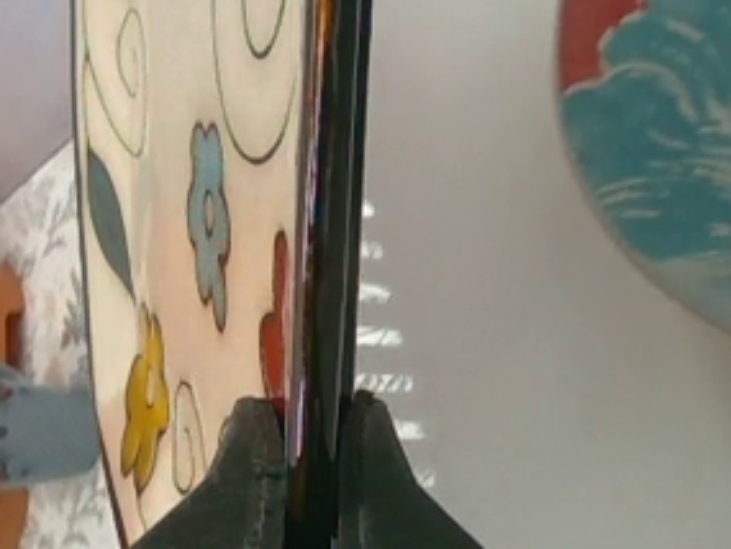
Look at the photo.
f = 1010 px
the surface at (445, 265) depth from viewpoint: 25.8cm.
line length the surface at (550, 85) to the surface at (19, 537): 53.4cm.
the surface at (550, 85) depth estimate: 30.6cm.
distance from camera to the surface at (203, 1): 16.8cm.
depth of the surface at (75, 321): 65.8cm.
farther from viewpoint the surface at (693, 304) vs the surface at (252, 273): The surface at (693, 304).
true distance the surface at (75, 321) to the surface at (252, 273): 53.8cm.
the surface at (19, 537) depth from viewpoint: 68.2cm.
